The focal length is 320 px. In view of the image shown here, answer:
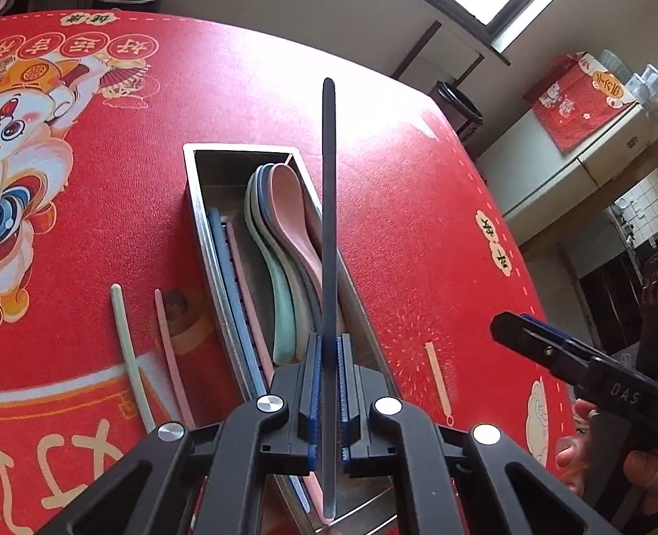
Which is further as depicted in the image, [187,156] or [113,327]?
[187,156]

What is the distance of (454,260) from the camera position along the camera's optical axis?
365mm

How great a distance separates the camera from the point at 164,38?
0.315 meters

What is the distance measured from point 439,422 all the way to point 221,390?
0.183 m

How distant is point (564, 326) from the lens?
2.137 m

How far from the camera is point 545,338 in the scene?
0.139 m

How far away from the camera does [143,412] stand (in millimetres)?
146

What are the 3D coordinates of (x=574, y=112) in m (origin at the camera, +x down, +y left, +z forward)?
(-0.795, -1.281, 1.161)

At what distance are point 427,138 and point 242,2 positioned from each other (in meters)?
0.948

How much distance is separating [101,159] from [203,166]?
0.094 metres

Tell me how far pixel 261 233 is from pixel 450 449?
18.9cm

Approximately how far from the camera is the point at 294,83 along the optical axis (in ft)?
1.275

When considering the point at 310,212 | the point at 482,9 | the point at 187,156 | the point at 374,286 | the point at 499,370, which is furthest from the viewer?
the point at 482,9

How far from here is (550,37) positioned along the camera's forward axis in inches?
42.88

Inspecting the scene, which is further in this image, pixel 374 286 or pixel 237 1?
pixel 237 1

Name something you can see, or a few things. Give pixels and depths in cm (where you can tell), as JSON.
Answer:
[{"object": "thin blue chopstick", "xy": [328, 226], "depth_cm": 11.9}, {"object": "steel tray", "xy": [204, 205]}]

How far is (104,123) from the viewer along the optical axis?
21.9 cm

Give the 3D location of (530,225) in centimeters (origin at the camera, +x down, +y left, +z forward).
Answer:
(-25.0, -124.1, 169.2)
